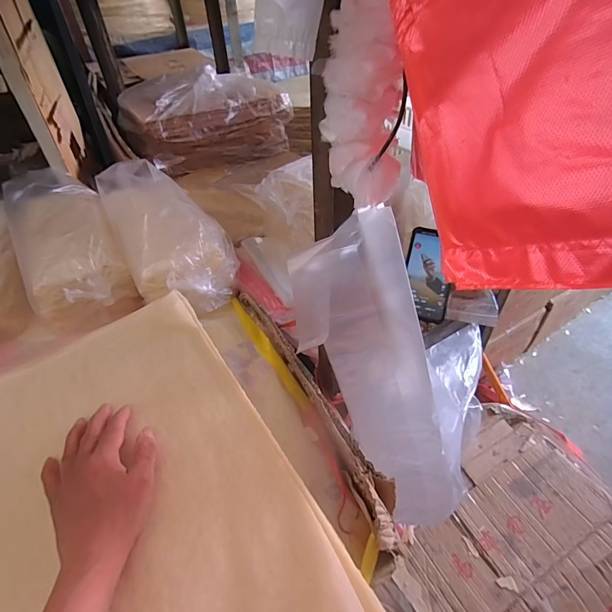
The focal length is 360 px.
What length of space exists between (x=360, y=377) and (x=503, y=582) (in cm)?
59.2

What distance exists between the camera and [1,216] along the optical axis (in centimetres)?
57.4

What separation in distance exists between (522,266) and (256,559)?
296mm

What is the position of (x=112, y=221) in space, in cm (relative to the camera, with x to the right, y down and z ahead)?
(-31.1, -13.6, 58.4)

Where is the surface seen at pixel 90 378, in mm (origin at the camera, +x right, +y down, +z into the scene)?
(-256, 86, 433)

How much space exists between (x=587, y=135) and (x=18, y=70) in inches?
30.14

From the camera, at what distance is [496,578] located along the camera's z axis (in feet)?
2.100

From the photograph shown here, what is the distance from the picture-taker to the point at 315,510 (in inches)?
12.21

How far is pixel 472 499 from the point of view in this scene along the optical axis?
0.732 metres

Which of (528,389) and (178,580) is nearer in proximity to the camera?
(178,580)

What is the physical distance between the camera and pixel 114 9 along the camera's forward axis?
1546mm

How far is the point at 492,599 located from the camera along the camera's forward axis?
2.037 feet

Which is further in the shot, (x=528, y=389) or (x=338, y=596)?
(x=528, y=389)

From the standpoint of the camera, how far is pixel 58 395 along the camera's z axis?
0.422 m

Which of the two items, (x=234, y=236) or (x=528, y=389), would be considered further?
(x=528, y=389)

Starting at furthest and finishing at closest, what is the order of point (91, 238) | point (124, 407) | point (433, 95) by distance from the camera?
point (91, 238), point (124, 407), point (433, 95)

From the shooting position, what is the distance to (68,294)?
1.612 feet

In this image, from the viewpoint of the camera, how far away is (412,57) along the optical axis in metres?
0.140

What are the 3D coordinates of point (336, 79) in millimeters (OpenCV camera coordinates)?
(19, -140, 225)

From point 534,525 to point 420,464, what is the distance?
514 millimetres

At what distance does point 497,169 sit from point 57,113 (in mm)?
809

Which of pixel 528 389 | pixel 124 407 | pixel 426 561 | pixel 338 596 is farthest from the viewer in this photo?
pixel 528 389

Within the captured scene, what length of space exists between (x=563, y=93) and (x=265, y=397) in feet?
1.312
